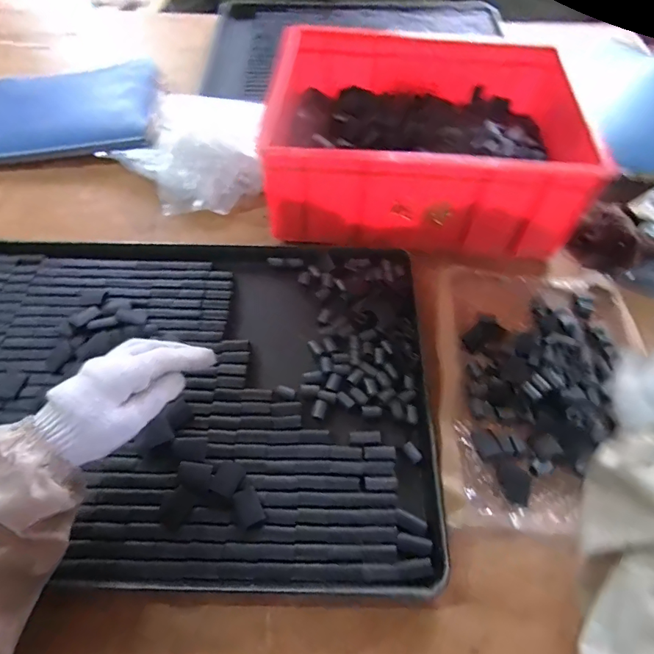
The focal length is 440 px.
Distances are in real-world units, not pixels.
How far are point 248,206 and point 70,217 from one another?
10.38 inches

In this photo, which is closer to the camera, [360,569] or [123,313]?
[360,569]

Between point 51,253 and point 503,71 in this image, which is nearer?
point 51,253

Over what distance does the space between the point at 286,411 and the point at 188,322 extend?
165 millimetres

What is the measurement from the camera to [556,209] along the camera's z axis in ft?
1.716

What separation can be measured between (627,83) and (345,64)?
0.629 m

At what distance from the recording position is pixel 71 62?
3.325ft

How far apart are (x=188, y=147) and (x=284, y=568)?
56.1cm

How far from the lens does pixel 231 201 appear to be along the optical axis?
25.52 inches

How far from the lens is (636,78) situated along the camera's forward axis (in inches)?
34.71

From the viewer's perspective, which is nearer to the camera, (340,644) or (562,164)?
(340,644)

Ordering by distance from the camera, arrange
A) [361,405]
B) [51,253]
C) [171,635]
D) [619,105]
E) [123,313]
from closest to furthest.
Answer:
[171,635] < [361,405] < [123,313] < [51,253] < [619,105]

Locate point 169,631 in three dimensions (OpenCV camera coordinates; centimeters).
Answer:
(-13.3, 25.7, 37.2)

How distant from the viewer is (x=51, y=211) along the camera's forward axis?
2.154 feet

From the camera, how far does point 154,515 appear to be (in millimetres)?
417

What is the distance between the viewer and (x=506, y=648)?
0.371 meters

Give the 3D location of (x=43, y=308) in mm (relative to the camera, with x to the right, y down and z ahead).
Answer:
(-345, -22, 537)

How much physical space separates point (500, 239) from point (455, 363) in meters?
0.187

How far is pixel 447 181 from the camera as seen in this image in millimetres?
516

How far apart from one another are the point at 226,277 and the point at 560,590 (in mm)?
484

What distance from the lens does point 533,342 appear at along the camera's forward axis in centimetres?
52.1

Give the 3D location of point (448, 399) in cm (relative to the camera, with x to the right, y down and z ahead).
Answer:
(12.9, 7.7, 46.8)

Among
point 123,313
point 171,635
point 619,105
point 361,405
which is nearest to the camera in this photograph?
point 171,635
